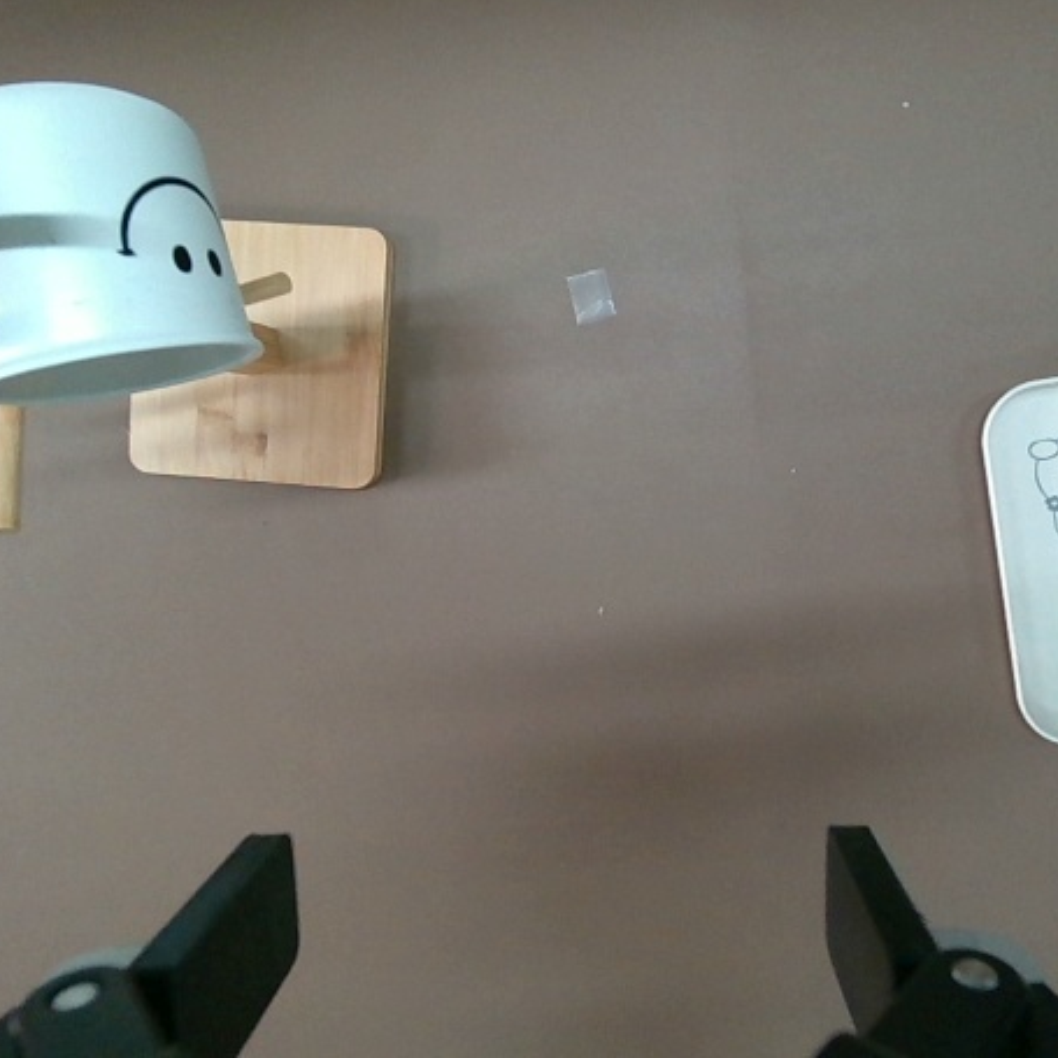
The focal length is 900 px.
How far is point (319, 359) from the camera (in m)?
0.558
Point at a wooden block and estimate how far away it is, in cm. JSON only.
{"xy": [303, 424], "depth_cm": 56.1}
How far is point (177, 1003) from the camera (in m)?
0.113
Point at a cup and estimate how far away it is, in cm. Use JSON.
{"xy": [87, 273], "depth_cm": 27.6}
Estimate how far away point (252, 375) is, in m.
0.561
